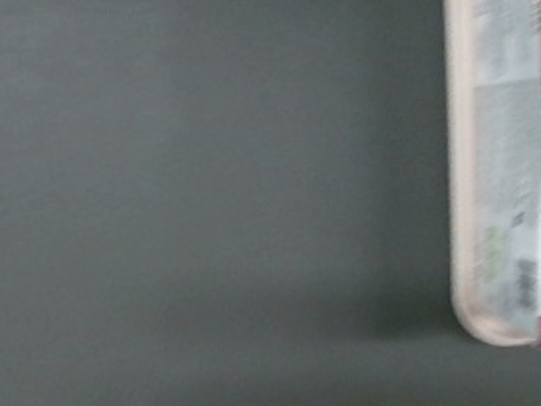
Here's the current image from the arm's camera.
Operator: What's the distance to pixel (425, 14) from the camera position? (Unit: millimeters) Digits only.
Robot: 507
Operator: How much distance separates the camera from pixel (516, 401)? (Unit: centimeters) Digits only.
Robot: 53.4
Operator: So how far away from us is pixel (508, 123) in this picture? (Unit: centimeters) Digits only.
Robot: 46.4
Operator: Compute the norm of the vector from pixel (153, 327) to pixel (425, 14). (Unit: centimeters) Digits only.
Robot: 26.4
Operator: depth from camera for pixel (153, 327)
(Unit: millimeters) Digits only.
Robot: 500
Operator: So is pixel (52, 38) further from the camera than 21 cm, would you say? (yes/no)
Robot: Yes.
